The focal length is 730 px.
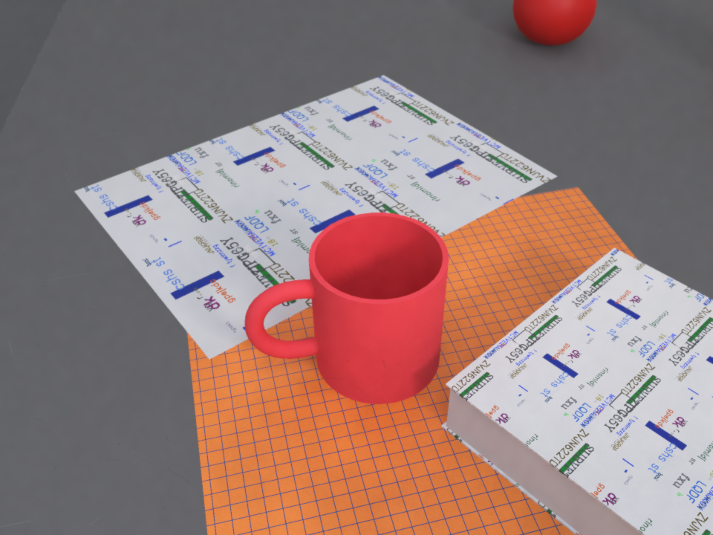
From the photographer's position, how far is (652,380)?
14.08 inches

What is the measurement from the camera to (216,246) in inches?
19.44

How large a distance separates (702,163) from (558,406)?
311 mm

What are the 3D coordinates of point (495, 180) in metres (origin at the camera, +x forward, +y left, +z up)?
(0.547, -0.105, 0.066)

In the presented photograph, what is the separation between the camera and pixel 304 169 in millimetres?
562

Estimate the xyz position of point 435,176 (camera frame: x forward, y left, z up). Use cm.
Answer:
(55.2, -6.0, 6.9)

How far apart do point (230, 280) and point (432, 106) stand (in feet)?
0.87

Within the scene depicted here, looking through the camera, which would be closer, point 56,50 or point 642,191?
point 642,191

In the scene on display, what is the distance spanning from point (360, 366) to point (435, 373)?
5.4 cm

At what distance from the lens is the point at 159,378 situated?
0.41 meters

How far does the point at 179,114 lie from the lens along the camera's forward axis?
0.63 m

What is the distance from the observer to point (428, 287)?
0.35 metres

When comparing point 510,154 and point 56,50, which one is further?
point 56,50

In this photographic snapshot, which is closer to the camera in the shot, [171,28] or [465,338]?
[465,338]

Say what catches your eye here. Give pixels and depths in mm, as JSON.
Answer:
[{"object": "mug", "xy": [362, 330], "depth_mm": 356}]

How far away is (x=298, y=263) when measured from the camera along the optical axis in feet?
1.57

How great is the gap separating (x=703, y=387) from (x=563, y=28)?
0.43 m

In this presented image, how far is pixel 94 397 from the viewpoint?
1.309 ft
